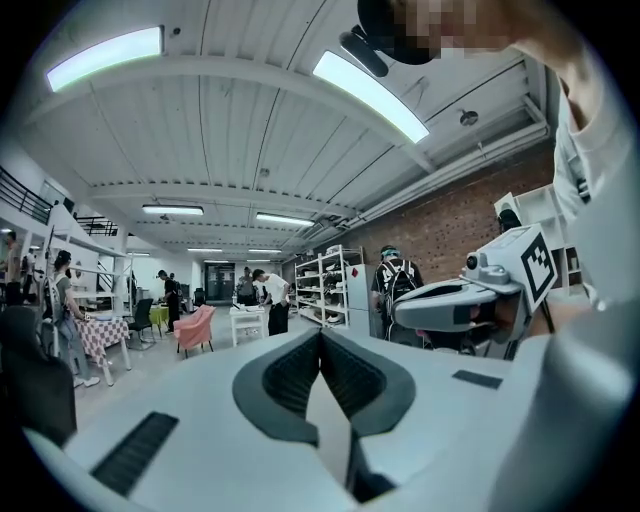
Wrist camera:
Let me know the depth of the spot at (207, 214). 3.05 meters
What's the camera depth reading for the spot at (242, 286)? 4.14 meters
Camera distance of the spot at (305, 171)? 2.14 meters
Estimate how far from the lens the spot at (329, 207) is. 3.12 meters
the depth at the spot at (416, 241)? 2.34 meters
Distance, the spot at (305, 171) to the spot at (425, 175)? 2.08 meters
Tell me the distance from the viewpoint to the spot at (203, 308). 2.43 meters
depth from camera for the spot at (425, 175) 2.16 meters
